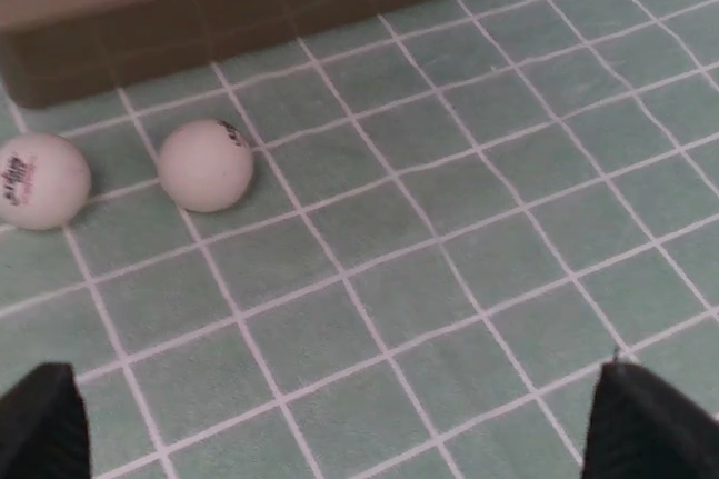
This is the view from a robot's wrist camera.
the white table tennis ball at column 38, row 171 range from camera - 38.5 cm
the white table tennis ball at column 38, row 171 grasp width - 3.9 cm
